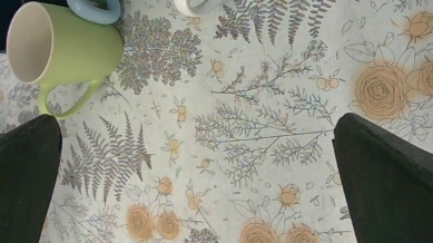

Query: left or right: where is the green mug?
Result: left
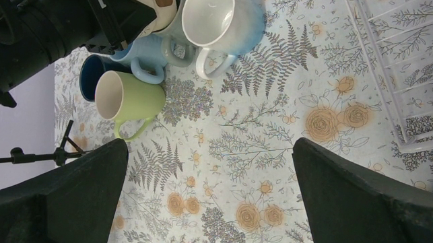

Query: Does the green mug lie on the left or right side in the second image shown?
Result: left
